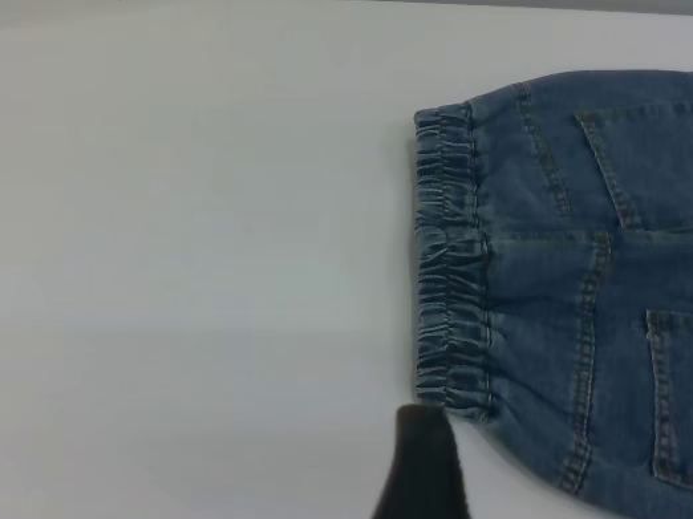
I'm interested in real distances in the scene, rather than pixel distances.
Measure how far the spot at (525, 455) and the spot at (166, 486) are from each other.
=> Around 19.4 centimetres.
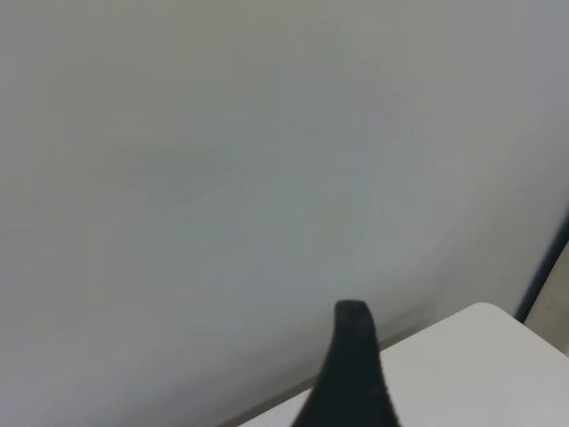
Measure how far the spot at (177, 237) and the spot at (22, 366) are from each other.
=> Around 15.4 centimetres.
